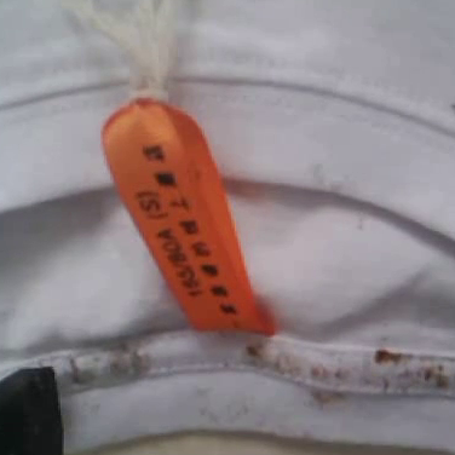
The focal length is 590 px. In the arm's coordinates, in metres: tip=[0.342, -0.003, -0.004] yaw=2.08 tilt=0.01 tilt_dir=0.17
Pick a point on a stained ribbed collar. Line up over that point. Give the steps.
Stained ribbed collar: pixel (306, 376)
Going straight down, the gripper lands at: (299, 382)
Gap right in the image ≈ 0.002 m
Gap up in the image ≈ 0.001 m
Image right, in the arm's axes = (cos(yaw), sin(yaw)) = (cos(2.08), sin(2.08)) = (-0.487, 0.873)
Image up, in the arm's axes = (-sin(yaw), cos(yaw)) = (-0.873, -0.487)
Move = gap right · image right + gap up · image up = 0.002 · (-0.487, 0.873) + 0.001 · (-0.873, -0.487) = (-0.002, 0.001) m
Target = tip + move = (0.342, -0.003) + (-0.002, 0.001) = (0.340, -0.002) m
Length of the move = √((-0.002)² + 0.001²) = 0.002 m
Lined up before the move (within 0.02 m)? 0.002 < 0.02, so yes
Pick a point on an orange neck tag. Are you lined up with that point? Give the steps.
Orange neck tag: pixel (179, 220)
Going straight down, the gripper lands at: (299, 382)
Gap right in the image ≈ -0.021 m
Gap up in the image ≈ 0.039 m
Image right, in the arm's axes = (cos(yaw), sin(yaw)) = (cos(2.08), sin(2.08)) = (-0.487, 0.873)
Image up, in the arm's axes = (-sin(yaw), cos(yaw)) = (-0.873, -0.487)
Move = gap right · image right + gap up · image up = -0.021 · (-0.487, 0.873) + 0.039 · (-0.873, -0.487) = (-0.024, -0.037) m
Target = tip + move = (0.342, -0.003) + (-0.024, -0.037) = (0.318, -0.040) m
Length of the move = √((-0.024)² + (-0.037)²) = 0.044 m
Lined up (within 0.02 m)? 0.044 ≥ 0.02, so no
